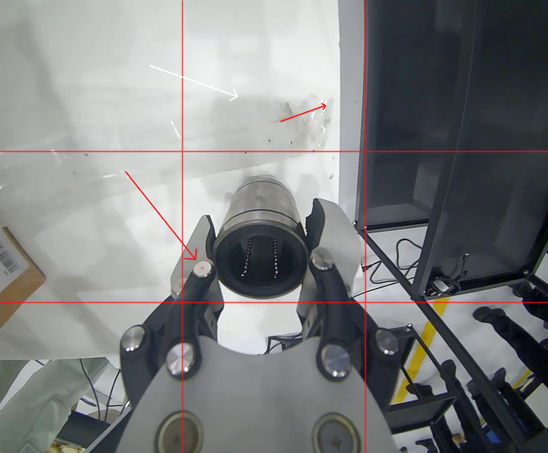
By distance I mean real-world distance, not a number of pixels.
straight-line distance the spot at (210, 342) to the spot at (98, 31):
18.4cm
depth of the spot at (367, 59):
60.9cm
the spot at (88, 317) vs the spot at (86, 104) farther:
the spot at (88, 317)
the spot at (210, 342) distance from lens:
6.3cm
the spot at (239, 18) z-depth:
11.6cm
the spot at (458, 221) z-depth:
43.0cm
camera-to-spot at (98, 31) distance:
11.3cm
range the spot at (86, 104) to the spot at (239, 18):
11.8cm
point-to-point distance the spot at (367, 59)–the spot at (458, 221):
55.0cm
